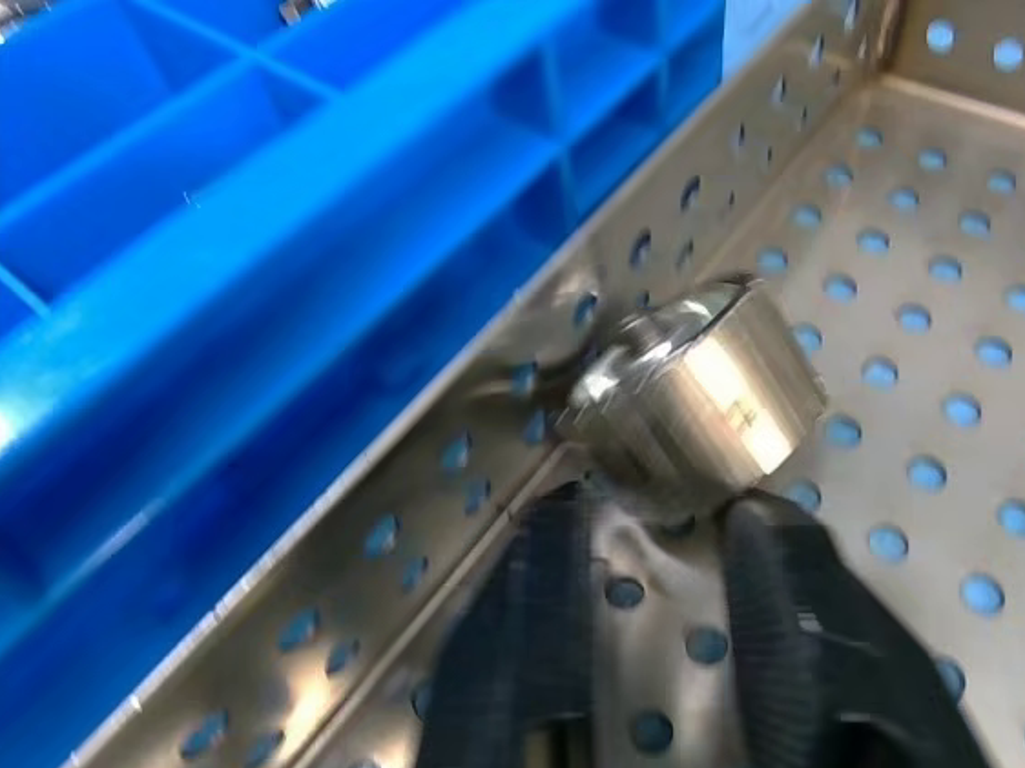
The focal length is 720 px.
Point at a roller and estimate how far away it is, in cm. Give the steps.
Pixel: (697, 393)
Opposite edges: (596, 457), (794, 340)
Size in pixels = √((794 − 596)² + (457 − 340)²) = 230 px
Real size ≈ 3.2 cm
Distance from the camera = focal length × real size ÷ size in pixels = 720 × 3.2 ÷ 230 = 10.0 cm
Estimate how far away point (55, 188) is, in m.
0.117
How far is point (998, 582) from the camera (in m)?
0.110
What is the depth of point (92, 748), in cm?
7.0
